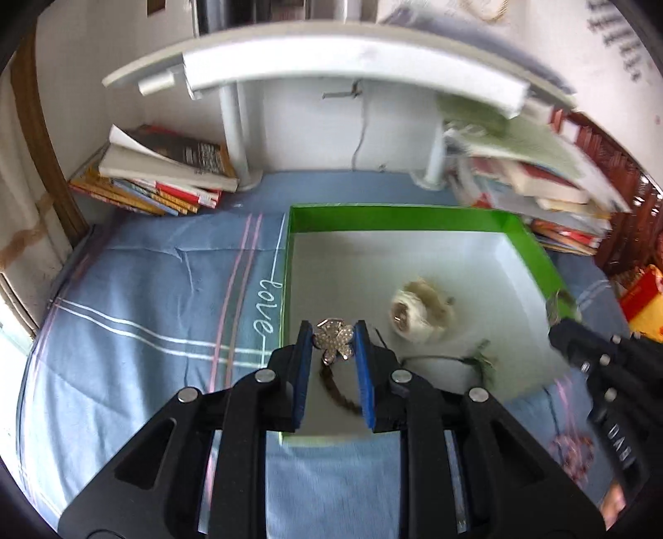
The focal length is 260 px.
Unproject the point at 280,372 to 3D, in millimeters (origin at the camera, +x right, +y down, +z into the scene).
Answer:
(-18, 38, 82)

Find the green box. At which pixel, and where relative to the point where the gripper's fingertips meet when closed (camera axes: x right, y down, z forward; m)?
(389, 215), offset (0.061, -0.084, 0.126)

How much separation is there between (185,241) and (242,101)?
0.860 ft

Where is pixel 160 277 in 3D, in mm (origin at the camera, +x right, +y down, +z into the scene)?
(-214, 18, 268)

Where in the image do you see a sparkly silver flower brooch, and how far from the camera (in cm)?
(335, 340), 12.2 cm

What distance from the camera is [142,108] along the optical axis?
32.5 cm

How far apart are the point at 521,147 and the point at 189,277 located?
0.402 m

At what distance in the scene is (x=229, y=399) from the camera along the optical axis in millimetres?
64

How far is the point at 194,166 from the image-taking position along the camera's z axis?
0.321 metres

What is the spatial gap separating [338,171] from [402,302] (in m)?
0.338

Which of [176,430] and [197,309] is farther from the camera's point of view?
[197,309]

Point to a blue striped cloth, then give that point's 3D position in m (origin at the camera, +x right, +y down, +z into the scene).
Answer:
[165, 298], at (-0.191, 0.040, 0.249)

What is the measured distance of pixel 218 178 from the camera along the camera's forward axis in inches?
13.16

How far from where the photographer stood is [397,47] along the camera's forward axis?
4.35 inches

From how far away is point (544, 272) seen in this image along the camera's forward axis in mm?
210

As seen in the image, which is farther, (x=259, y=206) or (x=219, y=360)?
(x=259, y=206)

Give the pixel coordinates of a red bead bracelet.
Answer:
[569, 454]

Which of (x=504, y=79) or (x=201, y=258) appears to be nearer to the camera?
(x=504, y=79)

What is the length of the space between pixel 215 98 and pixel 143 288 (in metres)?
0.335

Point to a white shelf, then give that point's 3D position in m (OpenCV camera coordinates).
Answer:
[331,62], at (0.000, -0.122, 0.120)

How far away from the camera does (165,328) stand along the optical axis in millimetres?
223

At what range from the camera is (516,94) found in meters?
0.121
